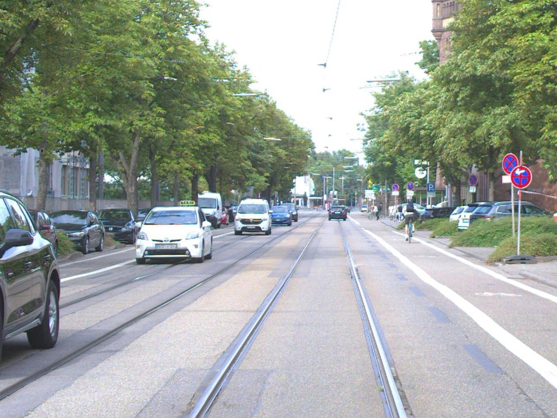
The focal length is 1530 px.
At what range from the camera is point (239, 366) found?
14167 mm

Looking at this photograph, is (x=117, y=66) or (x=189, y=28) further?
(x=189, y=28)

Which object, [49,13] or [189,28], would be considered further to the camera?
[189,28]

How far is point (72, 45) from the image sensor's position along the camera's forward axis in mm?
40529

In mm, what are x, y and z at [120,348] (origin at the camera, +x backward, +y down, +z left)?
(-16051, 1448, 1655)

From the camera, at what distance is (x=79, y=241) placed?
47427 mm

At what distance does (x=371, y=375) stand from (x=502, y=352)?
2.95 m

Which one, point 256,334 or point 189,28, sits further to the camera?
point 189,28

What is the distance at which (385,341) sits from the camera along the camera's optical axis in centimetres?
1715

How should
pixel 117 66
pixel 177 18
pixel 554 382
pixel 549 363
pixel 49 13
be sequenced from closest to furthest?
pixel 554 382
pixel 549 363
pixel 49 13
pixel 117 66
pixel 177 18

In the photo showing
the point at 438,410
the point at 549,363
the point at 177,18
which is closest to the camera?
the point at 438,410

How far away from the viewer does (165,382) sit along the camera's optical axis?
1298cm

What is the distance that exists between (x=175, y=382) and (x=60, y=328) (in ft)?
12.5

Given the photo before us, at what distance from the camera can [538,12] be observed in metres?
42.9

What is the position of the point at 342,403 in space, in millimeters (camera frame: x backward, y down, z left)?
(-11706, 1481, -490)

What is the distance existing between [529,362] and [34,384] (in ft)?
16.2

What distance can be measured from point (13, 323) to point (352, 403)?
3491 millimetres

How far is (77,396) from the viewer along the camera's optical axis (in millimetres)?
12070

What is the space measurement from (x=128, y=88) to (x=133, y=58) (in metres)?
8.91

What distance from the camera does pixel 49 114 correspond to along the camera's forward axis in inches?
1838

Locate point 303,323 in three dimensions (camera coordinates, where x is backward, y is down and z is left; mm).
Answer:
(-19439, 1448, -322)

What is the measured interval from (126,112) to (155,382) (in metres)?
44.2

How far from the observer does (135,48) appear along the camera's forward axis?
47316 millimetres
